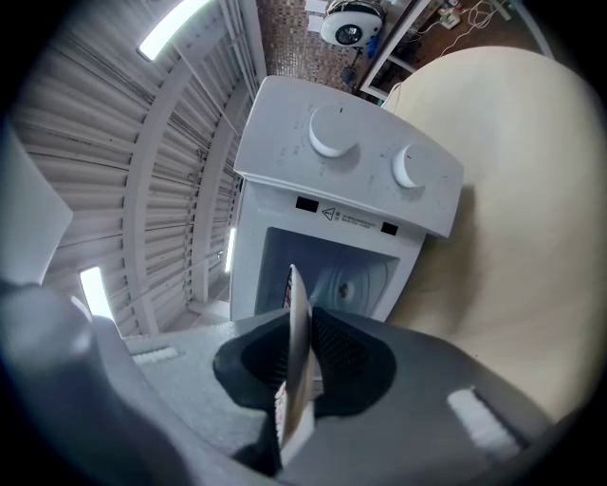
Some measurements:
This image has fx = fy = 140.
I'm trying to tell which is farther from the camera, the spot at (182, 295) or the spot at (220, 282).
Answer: spot at (220, 282)
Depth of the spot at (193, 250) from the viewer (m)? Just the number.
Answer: 2.45
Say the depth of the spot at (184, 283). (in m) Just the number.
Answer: 2.32
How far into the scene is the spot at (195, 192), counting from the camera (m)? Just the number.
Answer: 2.18
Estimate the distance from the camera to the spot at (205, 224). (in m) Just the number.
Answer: 2.41
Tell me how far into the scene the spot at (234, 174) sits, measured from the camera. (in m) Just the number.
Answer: 3.49
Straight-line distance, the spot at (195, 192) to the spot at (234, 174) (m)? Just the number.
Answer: 1.60
